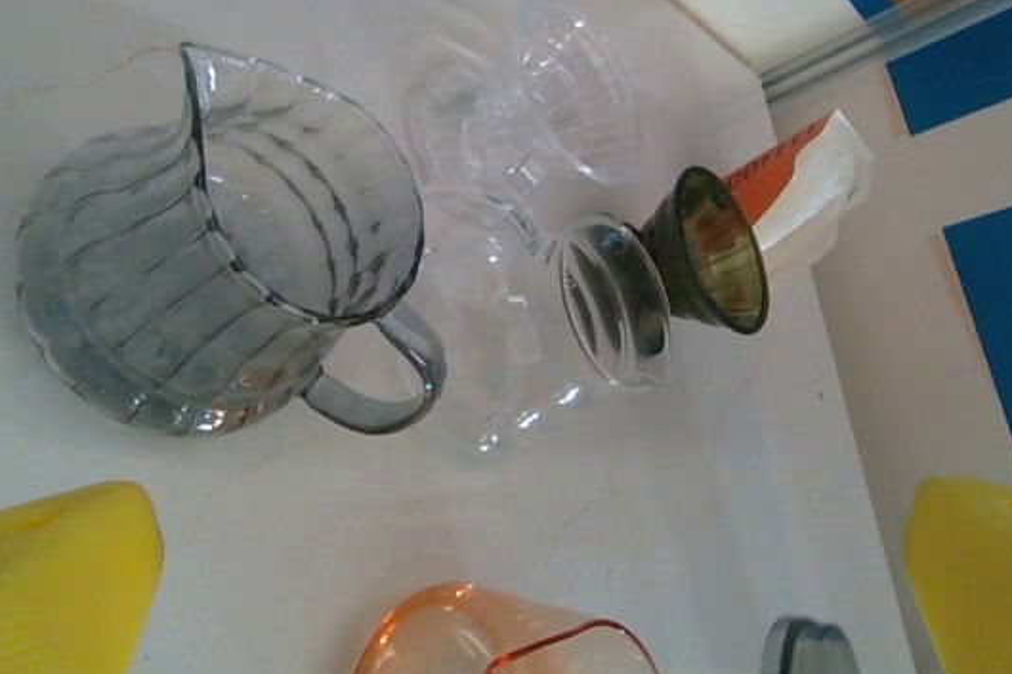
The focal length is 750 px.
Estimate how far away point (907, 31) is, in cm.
82.4
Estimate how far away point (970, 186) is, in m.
0.773
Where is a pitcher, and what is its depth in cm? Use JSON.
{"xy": [201, 251], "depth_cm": 19.2}
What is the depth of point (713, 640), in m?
0.447
